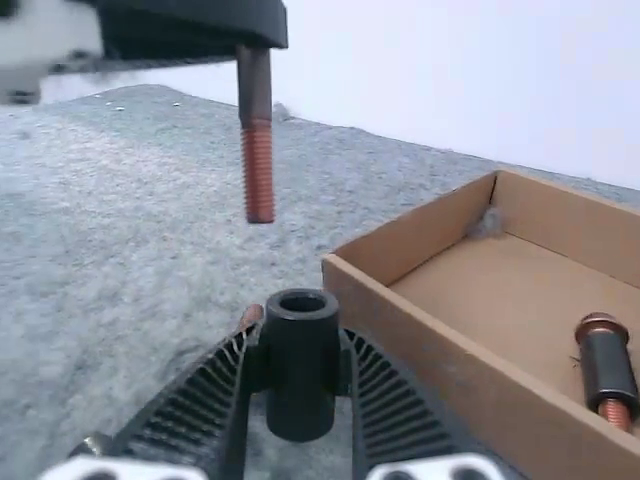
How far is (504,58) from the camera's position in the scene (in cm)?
40.4

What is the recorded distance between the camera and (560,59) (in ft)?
1.243

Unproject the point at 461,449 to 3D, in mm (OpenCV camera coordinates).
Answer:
(25, 37, 79)

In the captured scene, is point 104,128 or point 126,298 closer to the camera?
point 126,298

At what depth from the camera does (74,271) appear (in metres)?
0.278

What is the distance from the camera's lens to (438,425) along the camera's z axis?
8.6 cm

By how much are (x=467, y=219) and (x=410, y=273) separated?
2.35 inches

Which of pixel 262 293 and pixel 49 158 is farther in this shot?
pixel 49 158

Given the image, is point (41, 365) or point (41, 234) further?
point (41, 234)

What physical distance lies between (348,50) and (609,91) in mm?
250

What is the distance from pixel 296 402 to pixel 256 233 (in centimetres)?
20.8

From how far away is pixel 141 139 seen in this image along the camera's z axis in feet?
1.589

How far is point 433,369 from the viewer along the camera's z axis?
0.176 m

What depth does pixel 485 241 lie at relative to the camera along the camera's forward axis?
30.1 cm

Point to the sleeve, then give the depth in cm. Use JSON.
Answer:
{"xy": [301, 384], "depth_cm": 11.5}

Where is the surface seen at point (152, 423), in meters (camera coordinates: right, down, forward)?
(-0.030, 0.035, 0.084)

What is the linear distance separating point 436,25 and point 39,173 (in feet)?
1.280

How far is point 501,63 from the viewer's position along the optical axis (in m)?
0.407
